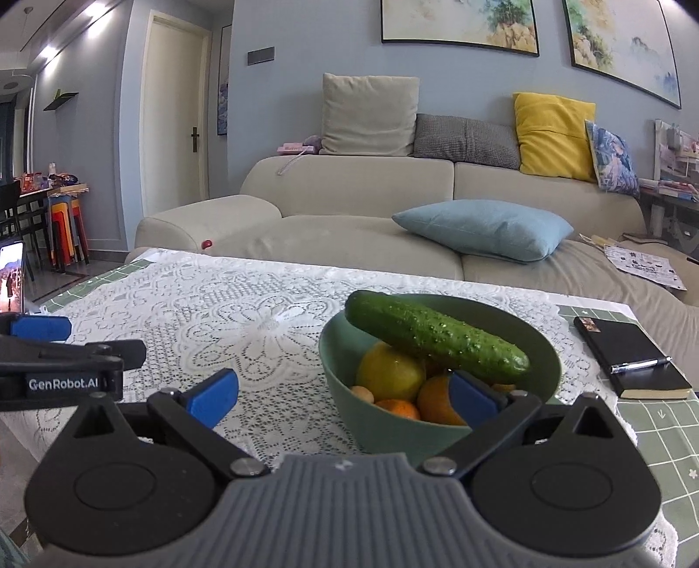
<question>After spinning the image a full circle, would the black notebook near (x=617, y=344) lie right or left of centre?</question>
<answer>right</answer>
<question>Starting at the camera, which would the arm touch after the longer straight move, the black notebook near (x=617, y=344) or the cucumber near (x=409, y=326)?</question>
<answer>the black notebook</answer>
<question>To remove the black notebook near (x=617, y=344) from the shot by discarding one half, right or left, which half goes?</question>
<answer>right</answer>
